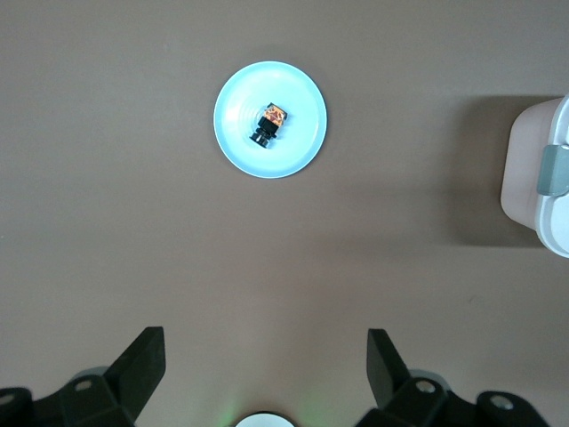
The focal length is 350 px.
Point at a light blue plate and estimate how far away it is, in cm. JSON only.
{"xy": [306, 149], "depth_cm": 58.6}
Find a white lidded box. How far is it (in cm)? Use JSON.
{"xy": [533, 192], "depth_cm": 48.5}
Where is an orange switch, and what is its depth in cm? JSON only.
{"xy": [269, 124], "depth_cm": 55.6}
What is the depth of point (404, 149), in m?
0.587
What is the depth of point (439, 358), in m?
0.666
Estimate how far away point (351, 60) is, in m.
0.561
